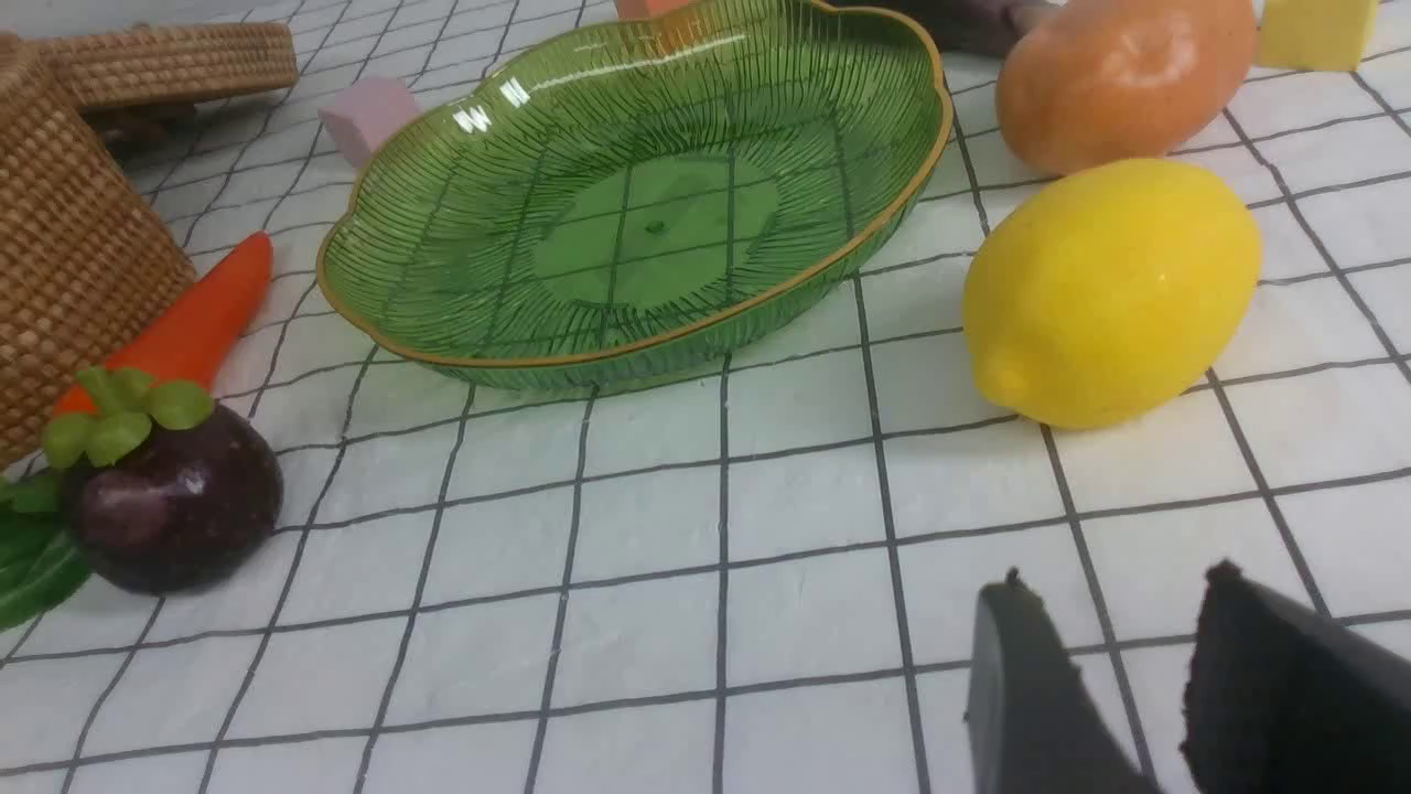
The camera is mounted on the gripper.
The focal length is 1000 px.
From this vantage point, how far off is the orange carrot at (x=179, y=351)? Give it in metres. 0.392 metres
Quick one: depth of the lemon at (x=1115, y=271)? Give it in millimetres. 242 millimetres
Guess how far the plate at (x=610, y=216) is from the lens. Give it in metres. 0.430 metres
